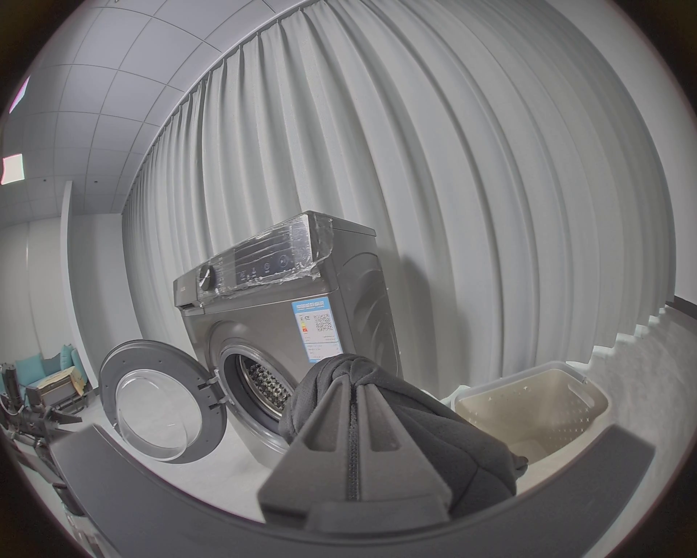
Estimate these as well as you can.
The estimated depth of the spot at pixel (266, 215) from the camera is 960 millimetres.
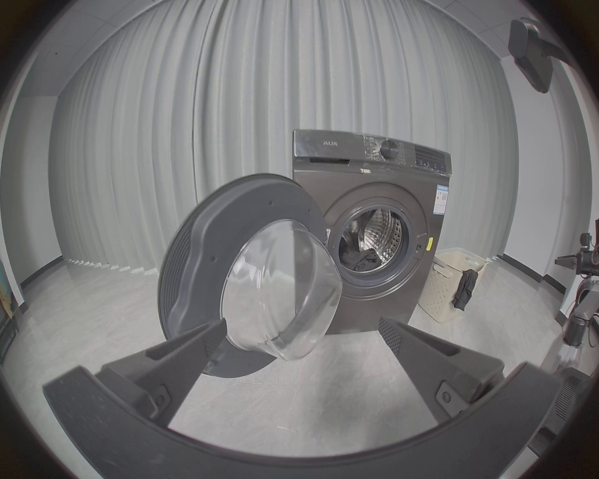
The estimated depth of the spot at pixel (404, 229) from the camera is 547 millimetres.
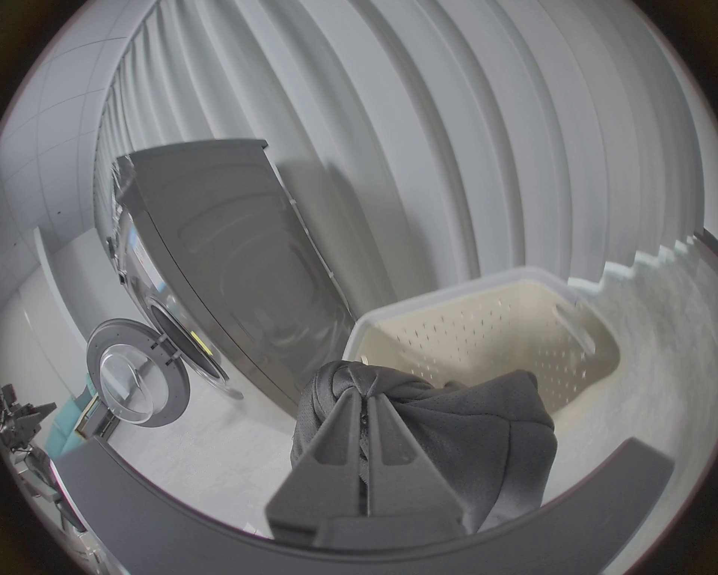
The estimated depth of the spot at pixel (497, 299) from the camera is 329 millimetres.
